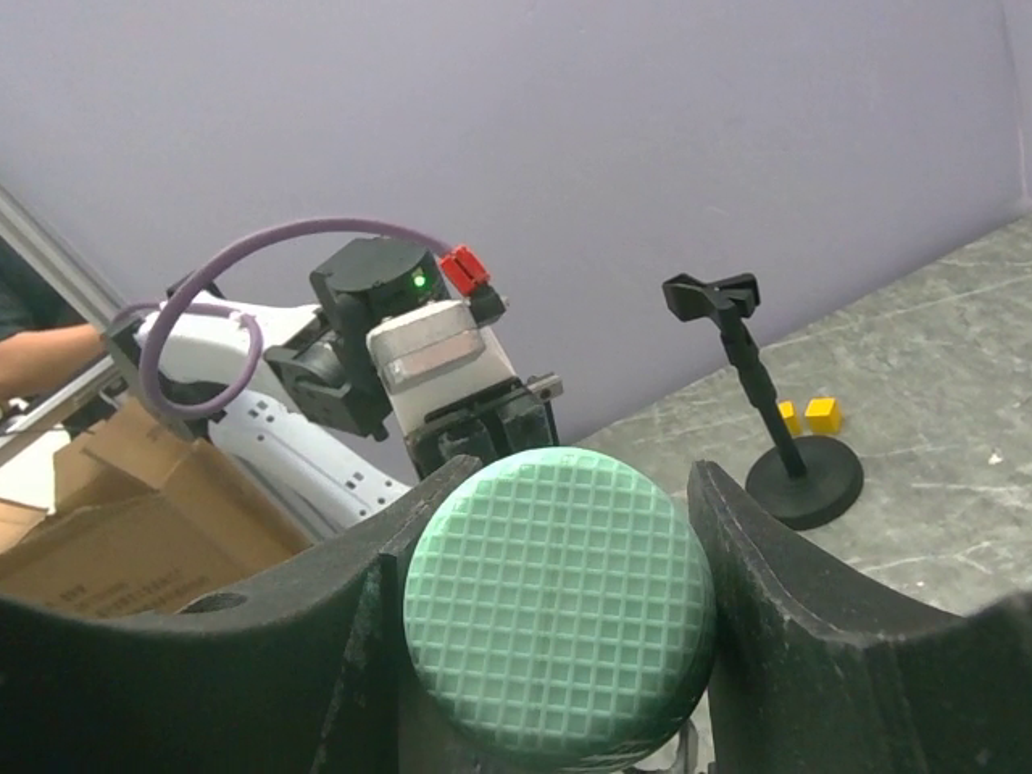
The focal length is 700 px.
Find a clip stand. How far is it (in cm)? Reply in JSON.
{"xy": [807, 479], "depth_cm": 63.9}
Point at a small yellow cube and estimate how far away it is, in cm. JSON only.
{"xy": [819, 411], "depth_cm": 68.8}
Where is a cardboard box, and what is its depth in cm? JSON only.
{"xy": [160, 531], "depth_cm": 83.3}
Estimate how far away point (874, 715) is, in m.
0.051
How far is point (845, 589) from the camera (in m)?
0.077
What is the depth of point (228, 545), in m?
0.859
